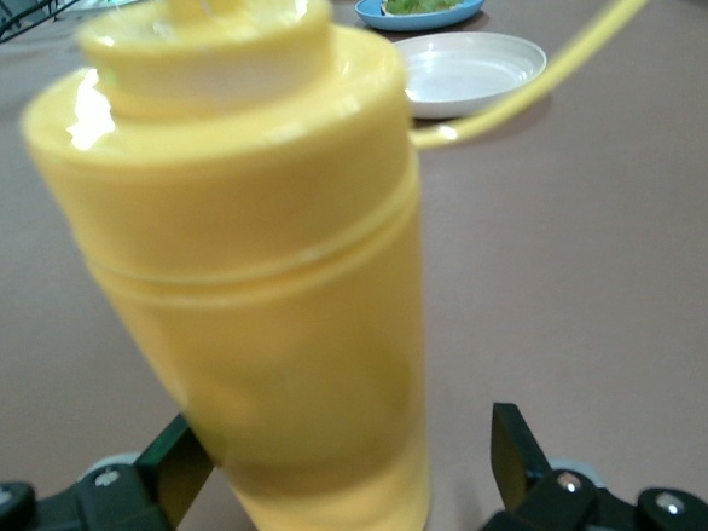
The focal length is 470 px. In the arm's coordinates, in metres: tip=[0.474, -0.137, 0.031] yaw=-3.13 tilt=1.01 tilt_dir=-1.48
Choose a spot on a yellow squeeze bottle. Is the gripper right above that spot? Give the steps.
Yellow squeeze bottle: at (226, 162)
Where the gripper would land: (358, 413)
Offset right in the image ≈ 0.004 m
Offset up in the image ≈ -0.031 m, after correcting for the viewing angle (in raw pixels, the point is above the landing spot)
Image right, in the arm's axes = (cos(yaw), sin(yaw)) = (cos(-3.13), sin(-3.13)) = (-1.000, -0.012)
Image up, in the arm's axes = (-sin(yaw), cos(yaw)) = (0.012, -1.000)
Move = offset right × image right + offset up × image up = 0.004 × (-1.000, -0.012) + (-0.031) × (0.012, -1.000) = (-0.004, 0.031) m
New position = tip + move = (0.474, -0.137) + (-0.004, 0.031) = (0.470, -0.106) m
Distance to move = √((-0.004)² + 0.031²) = 0.031 m
Lined up (within 0.02 m)? 0.031 ≥ 0.02, so no
